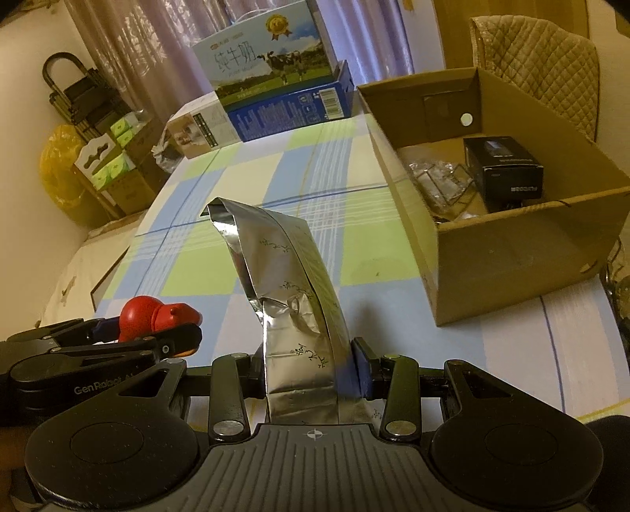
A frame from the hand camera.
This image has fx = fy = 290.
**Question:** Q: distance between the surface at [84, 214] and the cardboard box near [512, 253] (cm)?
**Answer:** approx 194.8 centimetres

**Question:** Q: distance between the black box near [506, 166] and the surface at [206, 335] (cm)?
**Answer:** approx 40.8 centimetres

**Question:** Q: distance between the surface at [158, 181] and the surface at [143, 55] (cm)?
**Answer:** approx 95.6 centimetres

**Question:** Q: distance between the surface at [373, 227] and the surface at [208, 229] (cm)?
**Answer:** approx 28.8 centimetres

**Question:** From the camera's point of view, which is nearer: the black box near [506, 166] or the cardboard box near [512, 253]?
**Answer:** The closer one is the cardboard box.

